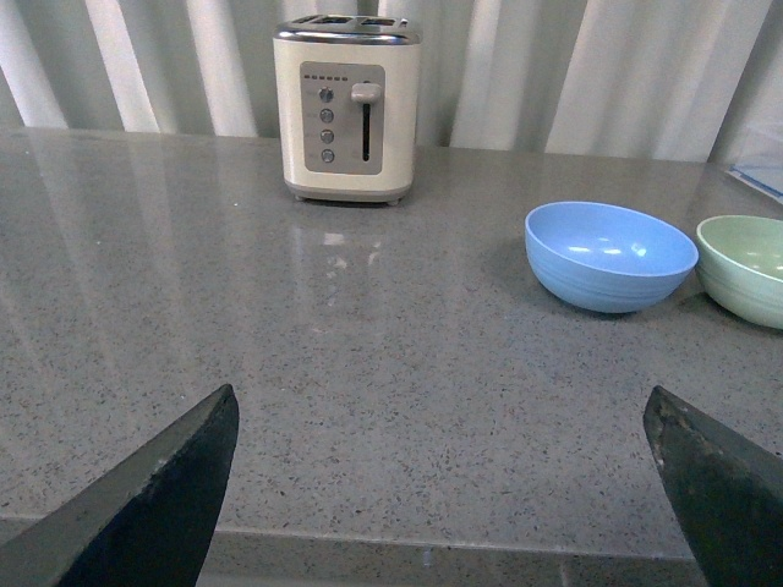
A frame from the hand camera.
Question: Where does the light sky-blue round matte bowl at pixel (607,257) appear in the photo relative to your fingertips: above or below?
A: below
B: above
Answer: B

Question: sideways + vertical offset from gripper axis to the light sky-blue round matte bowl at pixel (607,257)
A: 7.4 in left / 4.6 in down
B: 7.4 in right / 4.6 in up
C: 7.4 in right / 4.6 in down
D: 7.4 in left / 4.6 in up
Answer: C

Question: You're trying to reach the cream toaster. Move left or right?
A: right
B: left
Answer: B

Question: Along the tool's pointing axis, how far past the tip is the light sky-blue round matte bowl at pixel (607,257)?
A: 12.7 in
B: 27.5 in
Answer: A

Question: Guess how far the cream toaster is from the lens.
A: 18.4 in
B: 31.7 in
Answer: A

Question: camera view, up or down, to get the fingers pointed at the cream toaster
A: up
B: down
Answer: A

